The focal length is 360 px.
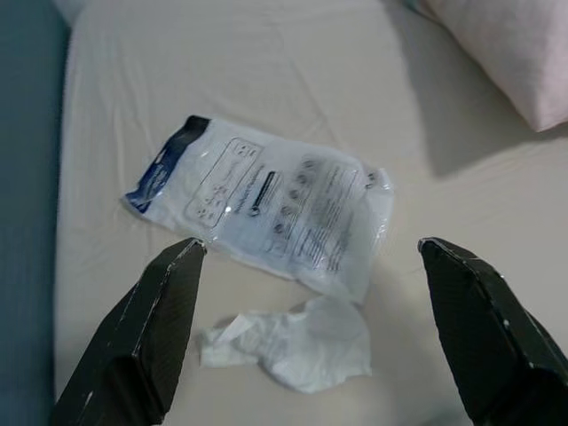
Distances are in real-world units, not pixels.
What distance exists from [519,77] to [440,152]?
120 millimetres

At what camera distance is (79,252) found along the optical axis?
46.8cm

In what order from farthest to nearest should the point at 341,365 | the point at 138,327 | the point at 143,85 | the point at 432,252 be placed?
1. the point at 143,85
2. the point at 341,365
3. the point at 432,252
4. the point at 138,327

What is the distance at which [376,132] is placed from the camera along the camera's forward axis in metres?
0.485

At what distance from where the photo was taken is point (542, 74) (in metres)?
0.345

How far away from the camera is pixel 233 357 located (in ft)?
1.278

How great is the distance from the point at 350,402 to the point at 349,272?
0.130 meters

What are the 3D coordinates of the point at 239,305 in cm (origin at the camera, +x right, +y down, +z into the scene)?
(-5.4, 10.7, 41.6)

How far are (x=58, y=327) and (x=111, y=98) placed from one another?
36.5 centimetres

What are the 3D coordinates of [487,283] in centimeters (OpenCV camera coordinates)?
(4.3, 1.5, 7.8)

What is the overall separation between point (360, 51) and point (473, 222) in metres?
0.316

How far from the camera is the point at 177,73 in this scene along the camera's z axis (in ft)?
2.012

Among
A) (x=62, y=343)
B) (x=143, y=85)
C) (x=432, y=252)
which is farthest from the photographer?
(x=143, y=85)

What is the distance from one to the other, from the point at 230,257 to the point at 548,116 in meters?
0.360

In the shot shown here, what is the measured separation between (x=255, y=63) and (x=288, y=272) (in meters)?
0.361

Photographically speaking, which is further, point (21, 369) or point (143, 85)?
point (143, 85)

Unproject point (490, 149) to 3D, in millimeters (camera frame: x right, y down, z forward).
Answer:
(251, -77, 452)

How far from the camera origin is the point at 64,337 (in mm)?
418

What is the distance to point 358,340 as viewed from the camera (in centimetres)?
38.0

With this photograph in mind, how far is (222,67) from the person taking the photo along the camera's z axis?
1.985ft

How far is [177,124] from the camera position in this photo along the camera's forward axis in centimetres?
55.9

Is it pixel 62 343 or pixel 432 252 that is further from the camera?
pixel 62 343

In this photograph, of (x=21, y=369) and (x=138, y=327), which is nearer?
(x=138, y=327)
